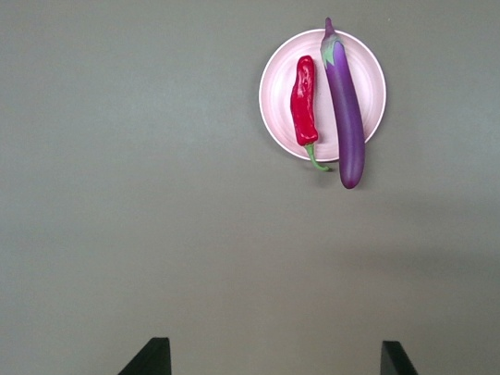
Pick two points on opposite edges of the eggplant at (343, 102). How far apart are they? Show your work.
True size ≈ 3.7 cm
Edges: (332, 104), (357, 100)
Apparent size = √((357 − 332)² + (104 − 100)²) = 25 px
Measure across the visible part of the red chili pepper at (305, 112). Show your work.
True size ≈ 15.8 cm
Edges: (298, 61), (313, 164)
Apparent size = √((313 − 298)² + (164 − 61)²) = 104 px
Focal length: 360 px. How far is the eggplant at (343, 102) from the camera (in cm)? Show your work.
Distance from the camera = focal length × true size ÷ apparent size = 360 × 3.7 ÷ 25 = 53.3 cm
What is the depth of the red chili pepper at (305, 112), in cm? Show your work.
Distance from the camera = focal length × true size ÷ apparent size = 360 × 15.8 ÷ 104 = 54.7 cm
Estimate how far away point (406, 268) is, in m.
0.635
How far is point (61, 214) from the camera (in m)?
0.643
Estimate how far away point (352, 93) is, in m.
0.530
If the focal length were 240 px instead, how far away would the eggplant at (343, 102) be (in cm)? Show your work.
Distance from the camera = focal length × true size ÷ apparent size = 240 × 3.7 ÷ 25 = 35.5 cm
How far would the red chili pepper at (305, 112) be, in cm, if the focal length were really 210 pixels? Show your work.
Distance from the camera = focal length × true size ÷ apparent size = 210 × 15.8 ÷ 104 = 31.9 cm
